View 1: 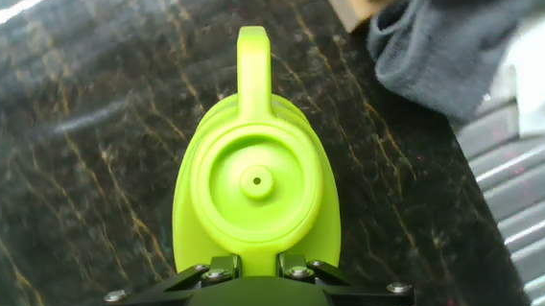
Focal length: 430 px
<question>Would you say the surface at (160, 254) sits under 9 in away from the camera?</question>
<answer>No</answer>
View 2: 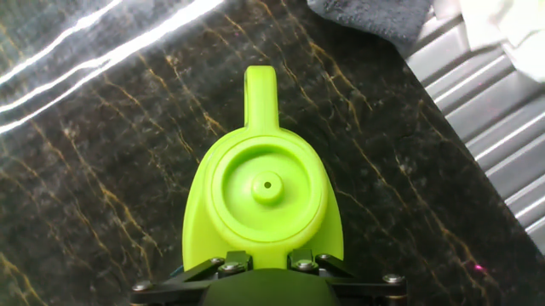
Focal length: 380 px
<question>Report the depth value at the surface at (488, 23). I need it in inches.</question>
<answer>17 in</answer>
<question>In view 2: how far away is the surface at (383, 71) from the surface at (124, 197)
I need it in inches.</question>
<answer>13 in</answer>
